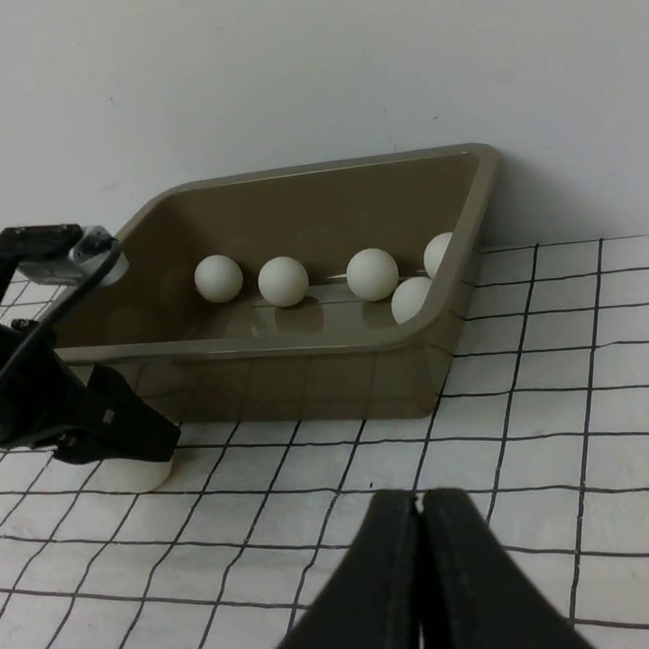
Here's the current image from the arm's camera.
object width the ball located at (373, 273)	39 millimeters
